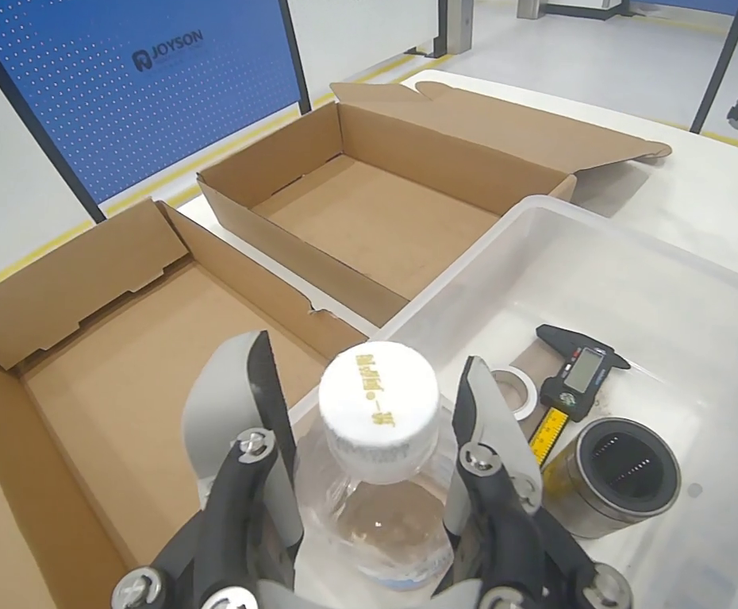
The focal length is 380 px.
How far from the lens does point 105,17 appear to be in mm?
1783

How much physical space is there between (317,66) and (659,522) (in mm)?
3036

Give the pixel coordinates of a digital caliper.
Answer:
[578, 378]

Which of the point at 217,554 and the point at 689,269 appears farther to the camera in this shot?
the point at 689,269

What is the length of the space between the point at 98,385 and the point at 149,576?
12.77 inches

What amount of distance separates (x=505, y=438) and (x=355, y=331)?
166mm

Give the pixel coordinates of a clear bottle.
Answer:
[381, 411]

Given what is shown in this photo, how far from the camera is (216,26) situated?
7.027 feet

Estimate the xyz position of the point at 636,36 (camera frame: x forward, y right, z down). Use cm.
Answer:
(317.4, 213.2, -215.3)

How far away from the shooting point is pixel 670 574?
17.8cm

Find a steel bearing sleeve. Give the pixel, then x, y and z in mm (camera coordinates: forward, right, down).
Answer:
(620, 475), at (205, 148, 98)

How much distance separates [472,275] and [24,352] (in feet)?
1.305

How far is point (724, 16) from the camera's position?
315.7cm

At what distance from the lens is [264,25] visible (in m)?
2.321

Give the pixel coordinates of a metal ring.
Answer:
(516, 391)

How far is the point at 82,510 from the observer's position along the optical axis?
23.6 centimetres

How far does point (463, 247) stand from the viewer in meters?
0.403

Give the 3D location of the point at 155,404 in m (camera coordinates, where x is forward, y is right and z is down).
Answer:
(0.303, -0.177, 0.082)

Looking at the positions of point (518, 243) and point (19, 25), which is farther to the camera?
point (19, 25)

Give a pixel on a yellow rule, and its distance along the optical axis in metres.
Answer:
(549,433), 0.248 metres

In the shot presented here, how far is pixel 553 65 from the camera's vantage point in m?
2.849

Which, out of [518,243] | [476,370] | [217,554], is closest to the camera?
[217,554]
